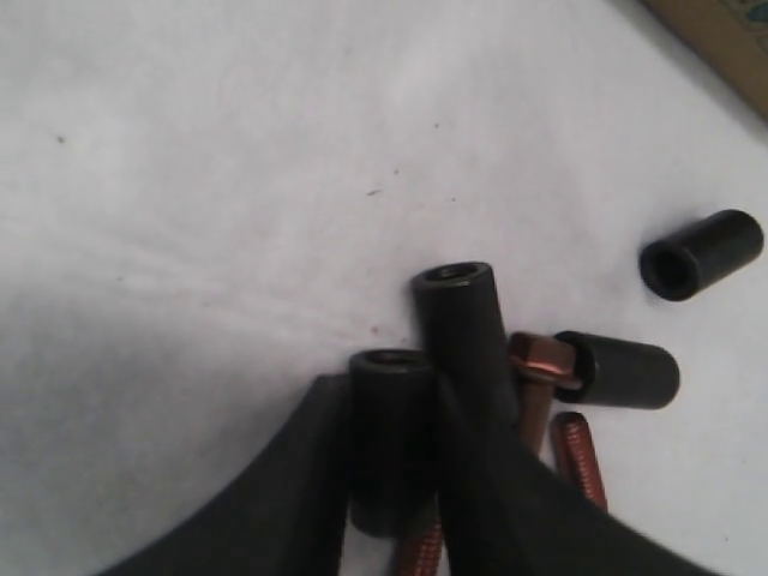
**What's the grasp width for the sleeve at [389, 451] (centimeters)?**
around 1.4 centimetres

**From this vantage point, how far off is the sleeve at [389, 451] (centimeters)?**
around 10.5 centimetres

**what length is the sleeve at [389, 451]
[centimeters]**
around 3.4 centimetres

